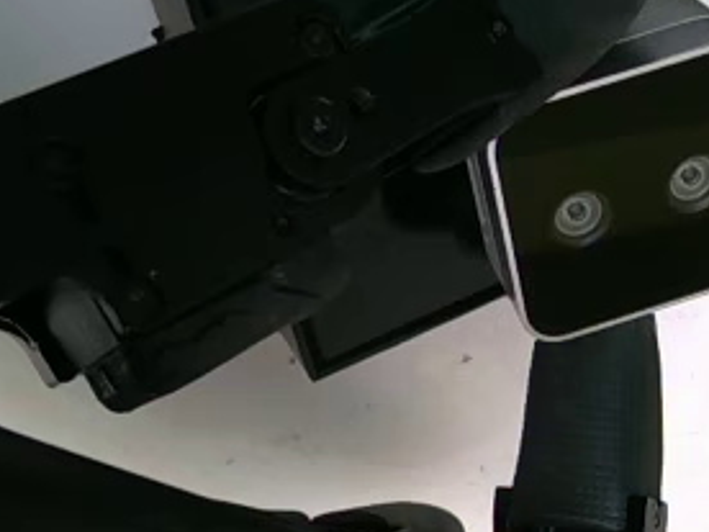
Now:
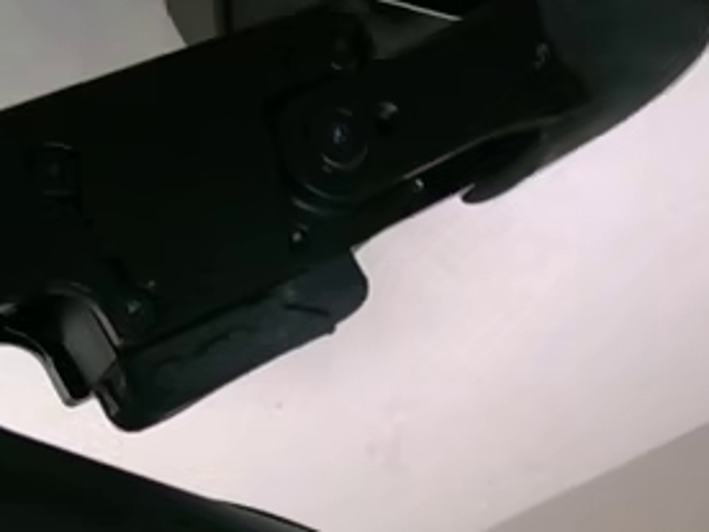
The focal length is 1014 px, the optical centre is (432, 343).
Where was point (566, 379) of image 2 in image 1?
out of view
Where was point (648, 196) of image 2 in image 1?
out of view
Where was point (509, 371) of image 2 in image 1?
out of view
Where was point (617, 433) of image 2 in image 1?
out of view
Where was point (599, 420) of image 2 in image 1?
out of view
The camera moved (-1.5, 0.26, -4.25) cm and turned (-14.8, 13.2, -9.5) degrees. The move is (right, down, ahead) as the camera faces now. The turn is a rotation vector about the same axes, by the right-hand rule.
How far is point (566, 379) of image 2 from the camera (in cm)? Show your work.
In image 1: out of view, so can't triangulate
Depth by eye ~ 55.4 cm
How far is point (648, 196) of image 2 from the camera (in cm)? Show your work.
In image 1: out of view, so can't triangulate
Depth by eye ~ 42.8 cm
